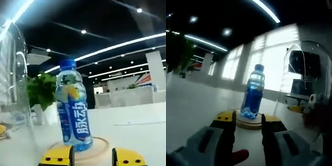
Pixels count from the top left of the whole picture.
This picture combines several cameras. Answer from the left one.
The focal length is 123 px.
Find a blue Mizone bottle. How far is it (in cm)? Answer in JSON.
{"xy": [73, 113], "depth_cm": 24.6}
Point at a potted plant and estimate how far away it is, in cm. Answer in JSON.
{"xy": [41, 90], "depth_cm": 62.8}
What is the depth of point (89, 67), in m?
5.229
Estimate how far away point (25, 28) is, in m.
2.527
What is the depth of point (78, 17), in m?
2.659
